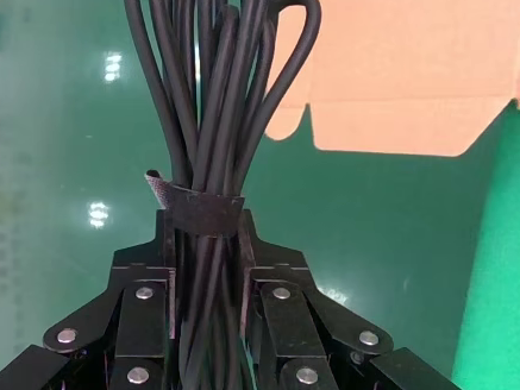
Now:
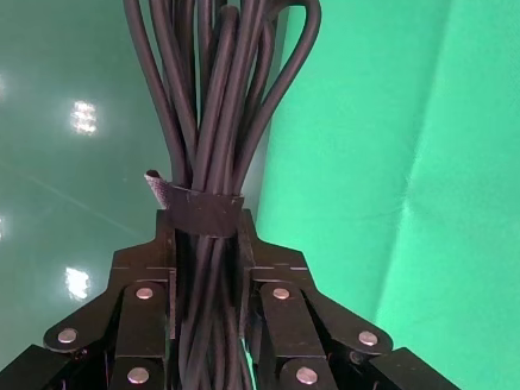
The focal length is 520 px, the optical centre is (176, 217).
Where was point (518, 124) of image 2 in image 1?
out of view
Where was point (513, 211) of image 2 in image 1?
out of view
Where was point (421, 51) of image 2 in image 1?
out of view
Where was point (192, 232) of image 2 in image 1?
on the gripper
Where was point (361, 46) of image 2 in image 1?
out of view
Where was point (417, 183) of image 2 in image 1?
out of view
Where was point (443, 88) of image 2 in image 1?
out of view
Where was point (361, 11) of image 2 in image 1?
out of view
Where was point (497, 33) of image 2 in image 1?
out of view
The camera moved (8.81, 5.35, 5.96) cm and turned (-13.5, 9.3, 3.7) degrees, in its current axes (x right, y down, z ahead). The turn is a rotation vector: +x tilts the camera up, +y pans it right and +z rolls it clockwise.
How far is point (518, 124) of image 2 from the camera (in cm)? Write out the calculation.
Same point in image 1: out of view, so can't triangulate
Depth by eye ≈ 29.4 cm
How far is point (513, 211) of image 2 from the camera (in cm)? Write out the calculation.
Same point in image 1: out of view, so can't triangulate
Depth by eye ≈ 30.6 cm
